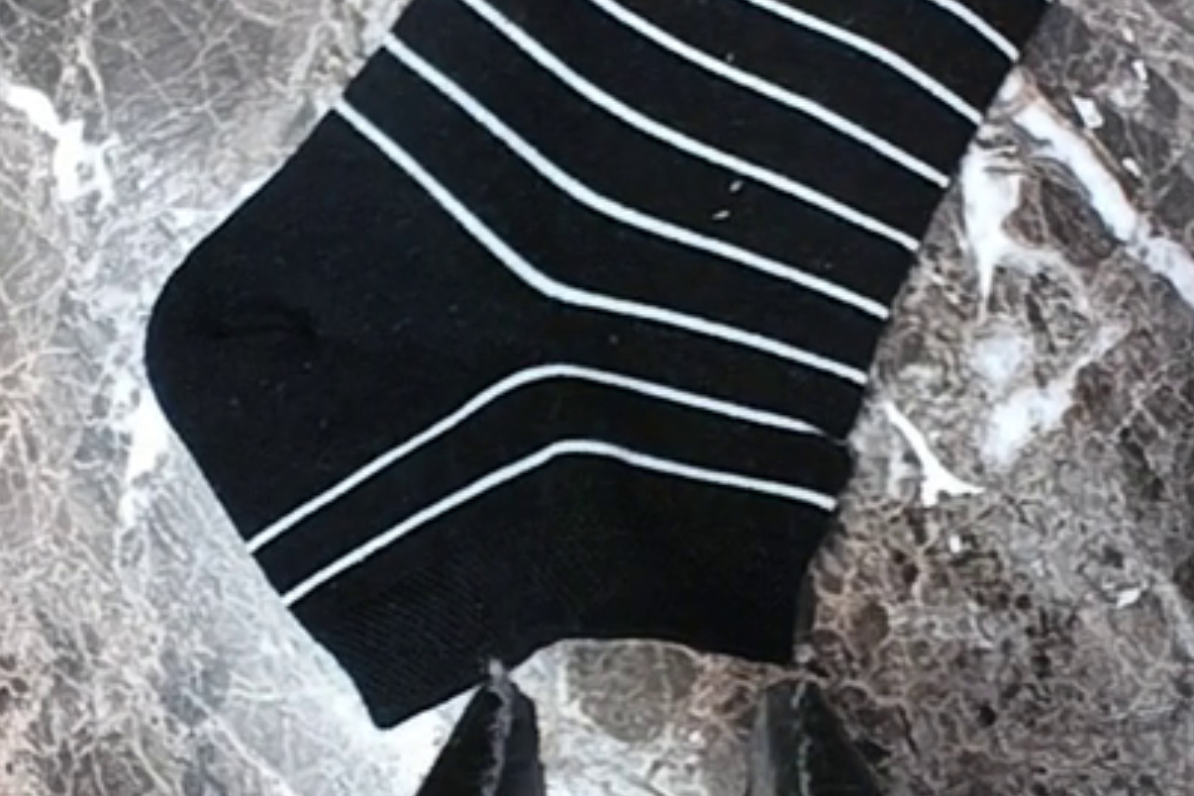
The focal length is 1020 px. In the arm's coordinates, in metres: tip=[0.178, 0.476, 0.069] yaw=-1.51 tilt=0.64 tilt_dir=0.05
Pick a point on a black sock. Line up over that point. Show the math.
Black sock: at (634, 230)
Where the gripper would land: (645, 619)
Offset right in the image ≈ -0.001 m
Offset up in the image ≈ 0.052 m
Image right, in the arm's axes = (cos(yaw), sin(yaw)) = (cos(-1.51), sin(-1.51)) = (0.061, -0.998)
Image up, in the arm's axes = (-sin(yaw), cos(yaw)) = (0.998, 0.061)
Move = offset right × image right + offset up × image up = -0.001 × (0.061, -0.998) + 0.052 × (0.998, 0.061) = (0.052, 0.004) m
Goal = tip + move = (0.178, 0.476) + (0.052, 0.004) = (0.230, 0.480) m
Length of the move = √(0.052² + 0.004²) = 0.052 m
Lined up already (within 0.02 m)? 0.052 ≥ 0.02, so no
